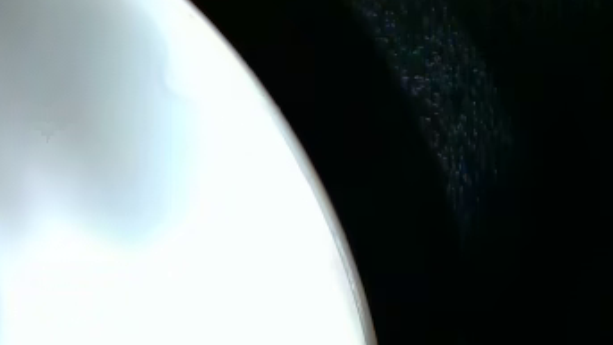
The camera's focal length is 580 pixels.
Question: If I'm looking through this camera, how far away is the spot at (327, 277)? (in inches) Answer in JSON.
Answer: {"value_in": 4.0}

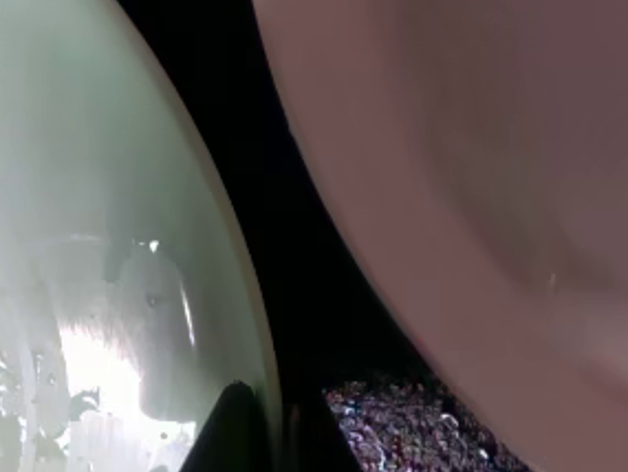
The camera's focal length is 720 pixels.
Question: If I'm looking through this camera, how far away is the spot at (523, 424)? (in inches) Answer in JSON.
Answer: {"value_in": 3.6}

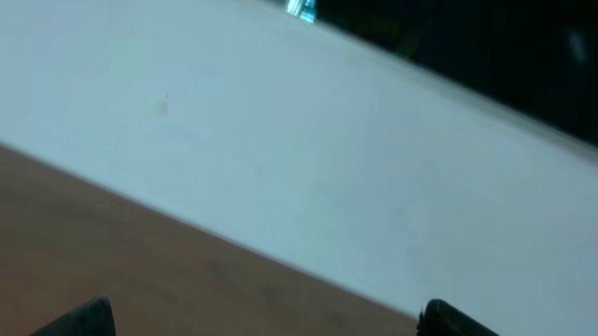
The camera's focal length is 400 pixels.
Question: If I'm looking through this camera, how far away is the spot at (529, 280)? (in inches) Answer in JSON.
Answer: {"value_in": 27.4}

